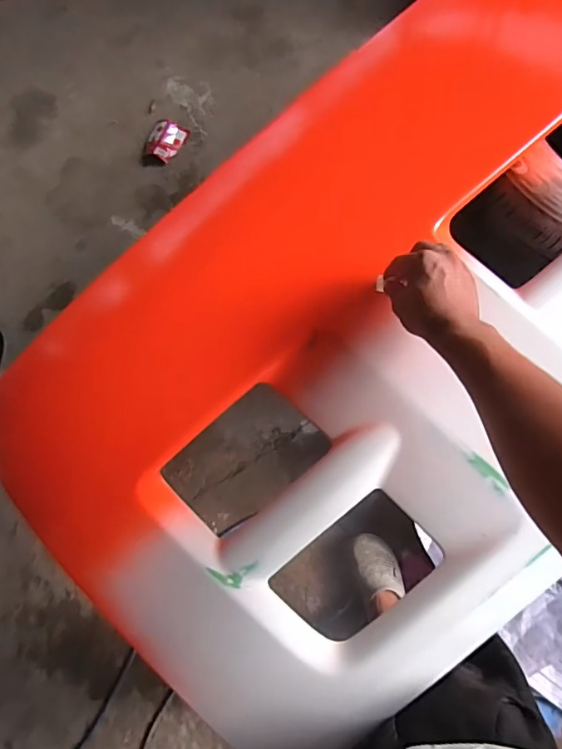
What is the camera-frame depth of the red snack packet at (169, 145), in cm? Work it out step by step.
Edge pixels: (171, 120), (146, 163)
True size across the line of sight ≈ 15.9 cm
Apparent size = √((171 - 146)² + (163 - 120)²) = 50 px
Focal length ≈ 480 px
Depth = focal length · true size / apparent size = 480 · 15.9 / 50 = 152.6 cm
